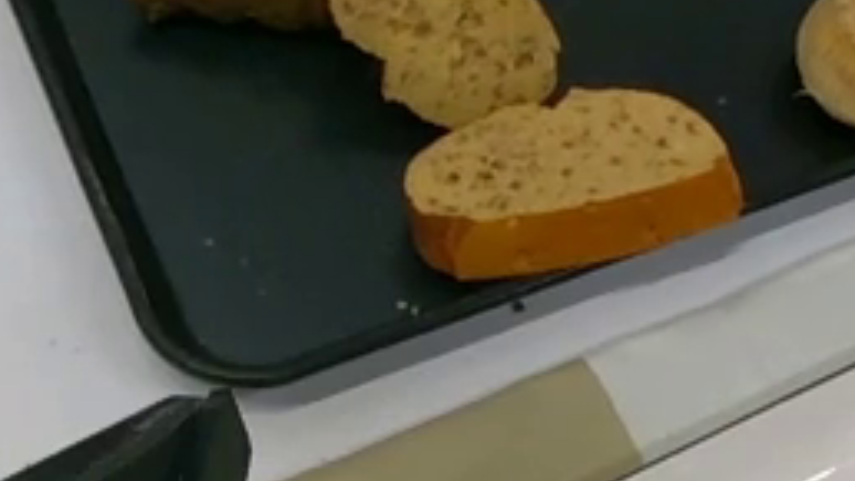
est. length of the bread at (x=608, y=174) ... 10.8 cm.
